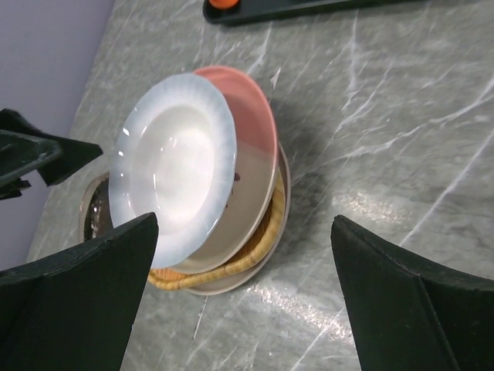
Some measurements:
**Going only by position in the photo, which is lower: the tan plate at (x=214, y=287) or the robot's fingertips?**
The tan plate at (x=214, y=287).

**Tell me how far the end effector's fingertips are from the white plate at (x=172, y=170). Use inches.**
7.7 in.

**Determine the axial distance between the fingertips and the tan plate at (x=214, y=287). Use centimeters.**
3.6 cm.

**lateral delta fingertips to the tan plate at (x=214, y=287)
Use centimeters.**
3.4 cm to the left.

